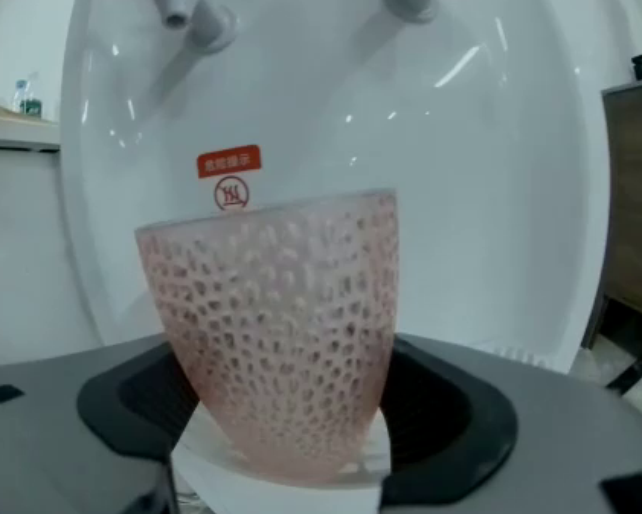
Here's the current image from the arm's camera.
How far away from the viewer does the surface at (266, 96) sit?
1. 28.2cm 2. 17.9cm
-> 1. 28.2cm
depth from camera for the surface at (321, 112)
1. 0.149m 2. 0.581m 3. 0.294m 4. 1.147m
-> 3. 0.294m
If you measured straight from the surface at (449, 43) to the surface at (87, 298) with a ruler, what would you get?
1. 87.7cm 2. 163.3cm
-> 1. 87.7cm
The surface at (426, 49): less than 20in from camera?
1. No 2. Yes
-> 2. Yes
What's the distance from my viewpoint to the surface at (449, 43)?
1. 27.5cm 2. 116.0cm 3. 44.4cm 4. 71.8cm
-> 1. 27.5cm
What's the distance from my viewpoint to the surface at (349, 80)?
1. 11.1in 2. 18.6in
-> 1. 11.1in
